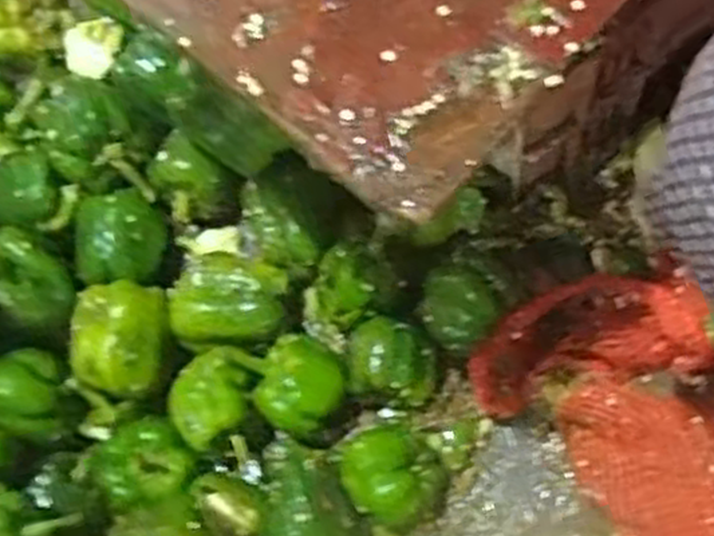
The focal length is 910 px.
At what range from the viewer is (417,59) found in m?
0.386

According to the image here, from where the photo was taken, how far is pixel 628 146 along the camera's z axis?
0.692m

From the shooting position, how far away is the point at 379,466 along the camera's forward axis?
0.579 m

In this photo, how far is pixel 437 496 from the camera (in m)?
0.593

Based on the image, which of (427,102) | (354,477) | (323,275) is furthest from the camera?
(323,275)

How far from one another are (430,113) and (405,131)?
0.044 ft

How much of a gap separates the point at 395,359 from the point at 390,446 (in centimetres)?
5.9

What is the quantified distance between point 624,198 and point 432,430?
0.768 feet

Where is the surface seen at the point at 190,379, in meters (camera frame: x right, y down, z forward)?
(-0.109, 0.076, 0.629)

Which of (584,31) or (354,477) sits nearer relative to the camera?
(584,31)

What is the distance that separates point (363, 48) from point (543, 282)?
0.326 m

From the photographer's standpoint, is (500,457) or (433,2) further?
(500,457)

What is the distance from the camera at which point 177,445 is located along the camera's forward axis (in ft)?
2.040

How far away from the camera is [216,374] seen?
621mm

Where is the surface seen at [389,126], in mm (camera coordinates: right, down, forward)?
(14, -58, 379)

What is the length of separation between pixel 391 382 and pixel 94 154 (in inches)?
10.31

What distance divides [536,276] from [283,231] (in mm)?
188

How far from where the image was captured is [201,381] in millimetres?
624

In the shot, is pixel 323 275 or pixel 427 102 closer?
pixel 427 102

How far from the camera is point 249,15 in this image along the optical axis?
1.332 ft

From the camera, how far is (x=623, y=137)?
2.267 feet

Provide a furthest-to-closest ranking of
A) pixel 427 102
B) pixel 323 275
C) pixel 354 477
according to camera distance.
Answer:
pixel 323 275 > pixel 354 477 > pixel 427 102

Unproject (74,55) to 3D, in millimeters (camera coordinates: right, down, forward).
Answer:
(-205, -155, 715)
